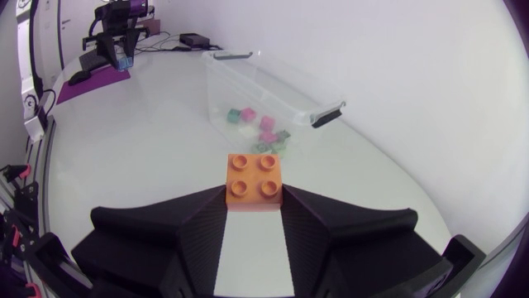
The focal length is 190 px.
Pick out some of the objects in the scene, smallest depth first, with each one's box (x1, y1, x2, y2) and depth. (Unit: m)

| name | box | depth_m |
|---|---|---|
| green cube | [276, 130, 291, 143] | 0.283 |
| clear plastic container | [203, 51, 346, 157] | 0.291 |
| pink cube | [260, 116, 275, 132] | 0.299 |
| green cube | [270, 141, 286, 151] | 0.302 |
| pink cube | [260, 132, 278, 144] | 0.311 |
| pink cube | [241, 108, 256, 122] | 0.328 |
| green cube | [251, 143, 272, 154] | 0.349 |
| green cube | [227, 108, 241, 123] | 0.370 |

